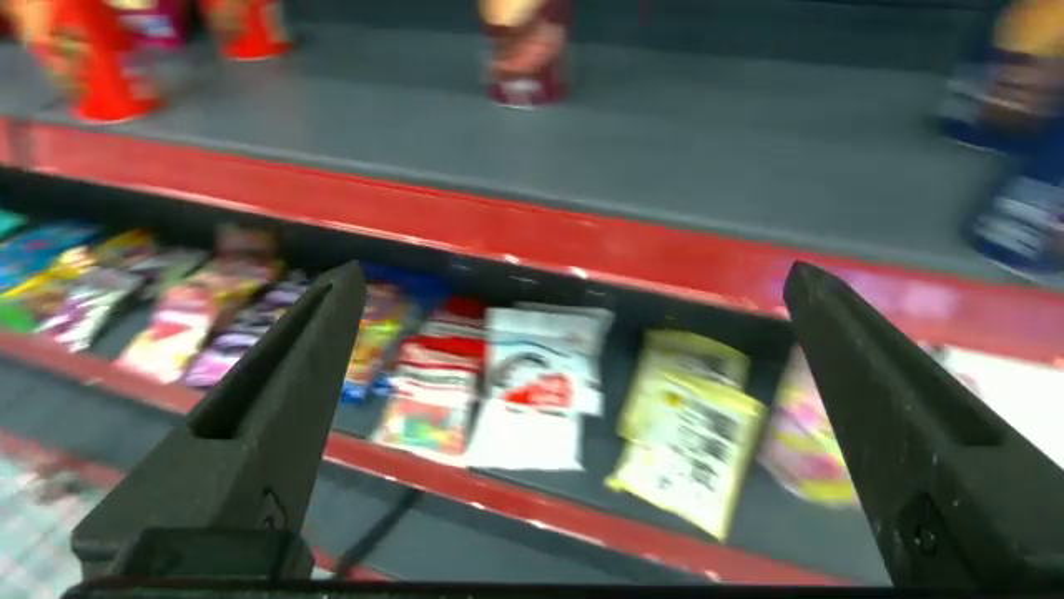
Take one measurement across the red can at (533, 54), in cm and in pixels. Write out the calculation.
Real size ~ 5.8 cm
Edge pixels: (489, 54), (564, 54)
Size in the image = 564 - 489 = 75 px
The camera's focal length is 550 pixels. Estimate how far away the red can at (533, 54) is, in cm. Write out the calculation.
Depth = focal length * real size / size in the image = 550 * 5.8 / 75 = 42.5 cm
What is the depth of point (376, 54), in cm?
56.5
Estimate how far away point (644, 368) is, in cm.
74.5
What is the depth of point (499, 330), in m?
0.75
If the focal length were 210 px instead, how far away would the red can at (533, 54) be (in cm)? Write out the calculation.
Depth = focal length * real size / size in the image = 210 * 5.8 / 75 = 16.2 cm
